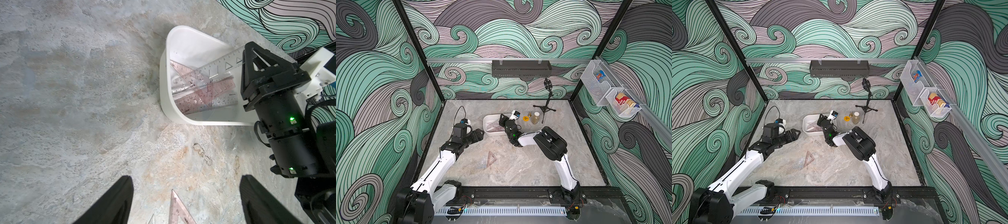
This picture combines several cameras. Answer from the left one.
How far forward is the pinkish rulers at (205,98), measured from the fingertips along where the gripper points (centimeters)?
21.3cm ahead.
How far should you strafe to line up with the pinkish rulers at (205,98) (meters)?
Maybe 0.041m to the right.
